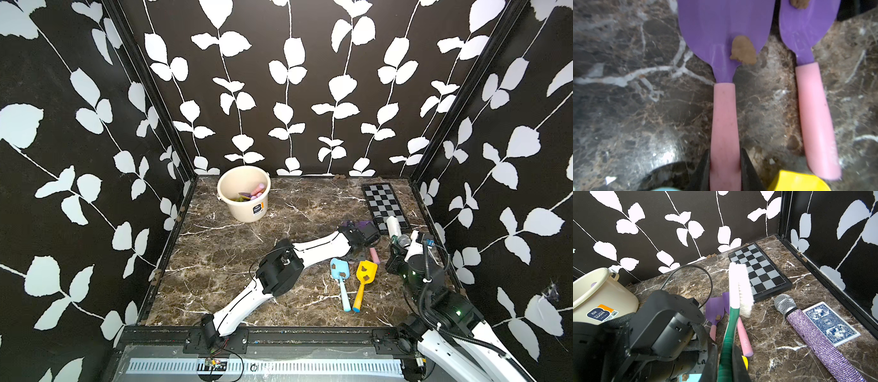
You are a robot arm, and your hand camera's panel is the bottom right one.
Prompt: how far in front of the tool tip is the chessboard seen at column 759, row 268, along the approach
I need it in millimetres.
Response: 337

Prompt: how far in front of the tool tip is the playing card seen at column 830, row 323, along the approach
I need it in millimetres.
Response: 134

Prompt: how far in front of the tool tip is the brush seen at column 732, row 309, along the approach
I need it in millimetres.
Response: 30

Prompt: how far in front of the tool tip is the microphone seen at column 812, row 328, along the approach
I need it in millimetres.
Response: 116

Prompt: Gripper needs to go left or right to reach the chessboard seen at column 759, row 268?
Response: right

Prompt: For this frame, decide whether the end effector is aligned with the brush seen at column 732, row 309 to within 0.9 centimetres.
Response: no

